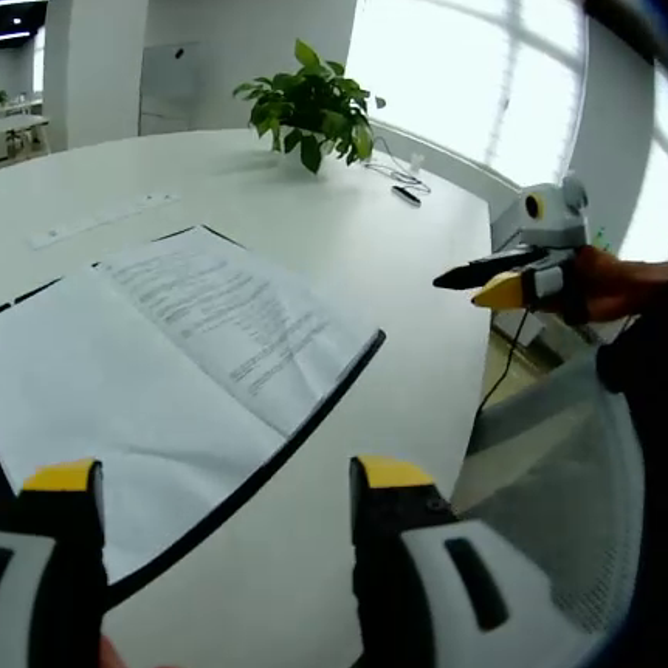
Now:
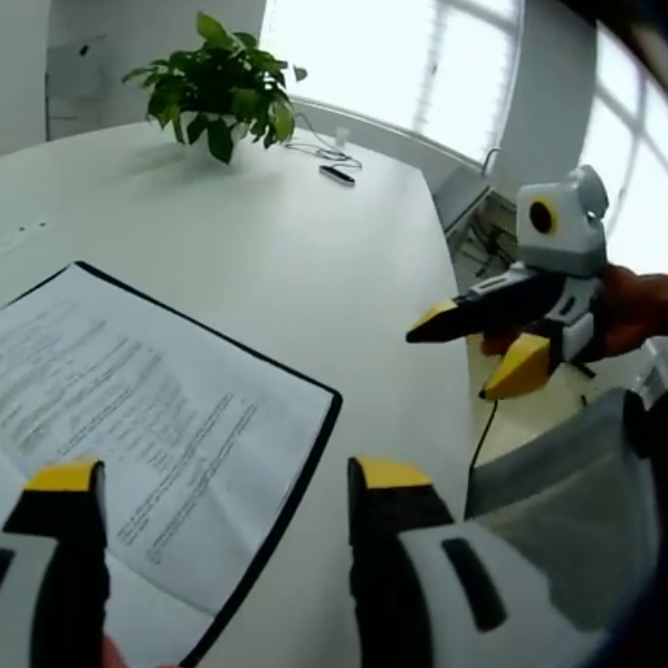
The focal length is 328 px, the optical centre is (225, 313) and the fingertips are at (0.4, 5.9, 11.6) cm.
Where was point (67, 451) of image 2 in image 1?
[200, 324]
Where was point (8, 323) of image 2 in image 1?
[150, 253]
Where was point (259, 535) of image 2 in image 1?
[324, 391]
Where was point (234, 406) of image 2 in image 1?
[313, 319]
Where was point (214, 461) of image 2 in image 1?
[298, 345]
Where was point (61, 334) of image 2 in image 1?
[195, 263]
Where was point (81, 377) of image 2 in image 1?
[211, 288]
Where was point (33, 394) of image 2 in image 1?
[175, 292]
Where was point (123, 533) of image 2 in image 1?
[232, 375]
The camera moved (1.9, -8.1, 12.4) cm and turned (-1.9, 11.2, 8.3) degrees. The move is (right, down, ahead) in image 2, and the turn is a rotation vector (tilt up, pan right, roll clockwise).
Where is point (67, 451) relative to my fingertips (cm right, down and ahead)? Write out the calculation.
Match in image 1: (200, 324)
Lens distortion: too large to triangulate
Depth by eye ≈ 18.4 cm
Right of the camera ≈ -10.4 cm
Down from the camera ≈ 9.1 cm
From the fingertips = (right, down, depth) - fingertips = (-10.4, 9.1, 18.4) - (0.4, 5.9, 11.6) = (-10.8, 3.2, 6.8) cm
If I closed now, would that point be between the fingertips? no
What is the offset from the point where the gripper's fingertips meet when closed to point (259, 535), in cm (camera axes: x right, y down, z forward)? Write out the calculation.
Match in image 1: (324, 391)
Lens distortion: too large to triangulate
Depth by eye ≈ 16.0 cm
Right of the camera ≈ 2.0 cm
Down from the camera ≈ 13.1 cm
From the fingertips = (right, down, depth) - fingertips = (2.0, 13.1, 16.0) - (0.4, 5.9, 11.6) = (1.6, 7.2, 4.4) cm
If I closed now, would that point be between the fingertips? no
